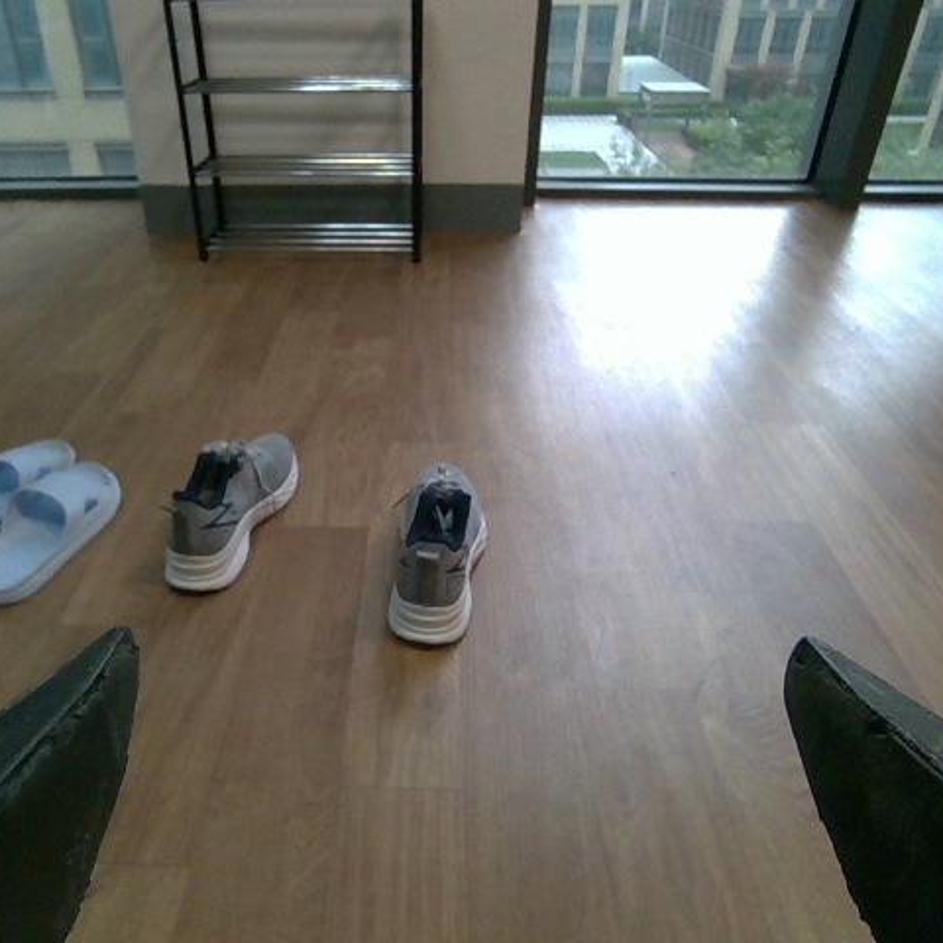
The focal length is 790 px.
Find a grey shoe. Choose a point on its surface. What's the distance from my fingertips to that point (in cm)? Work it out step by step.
Where the fingertips would meet: pixel (460, 656), depth ~ 10.0 cm
Grey shoe: pixel (244, 482), depth ~ 88.5 cm
Forward = object depth - fingertip depth = 88.5 - 10.0 = 78.5 cm
Right of the fingertips ~ -18.2 cm
Down from the fingertips ~ -2.1 cm
Total distance = sqrt(forward**2 + right**2 + down**2) = sqrt(78.5**2 + (-18.2)**2 + (-2.1)**2) = 80.6 cm
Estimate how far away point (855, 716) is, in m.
0.09
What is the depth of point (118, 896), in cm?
57.1
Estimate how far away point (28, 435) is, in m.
1.12
